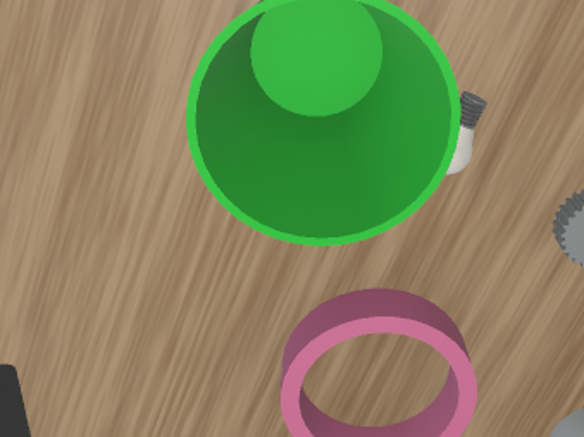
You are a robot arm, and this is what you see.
**Kindly provide the distance between the bulb located at (467, 123) and the surface at (68, 88).**
~16.9 centimetres

**Kindly provide the distance between the cup located at (323, 114) and the surface at (49, 317).**
~16.7 centimetres

**How do the surface at (49, 317) and the cup located at (323, 114) compare, which is closer to the camera?**
The cup located at (323, 114)

